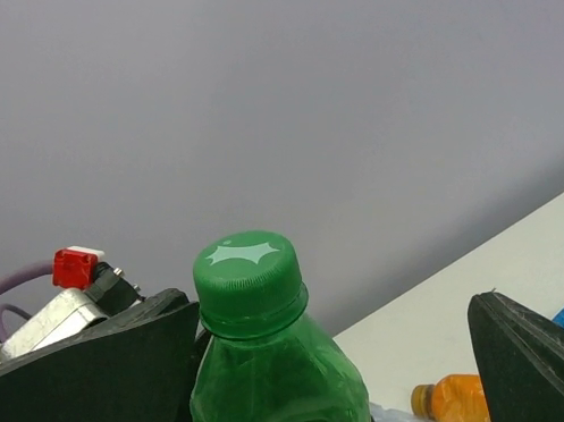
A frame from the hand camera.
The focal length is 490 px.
> With columns numbered from the left edge, is the column shift that would bring the orange bottle at pixel (x=449, y=404) to the centre negative or positive?
Negative
> Going by the picture, should the orange bottle at pixel (x=449, y=404) be shifted right or left to make it more off-centre?
Right
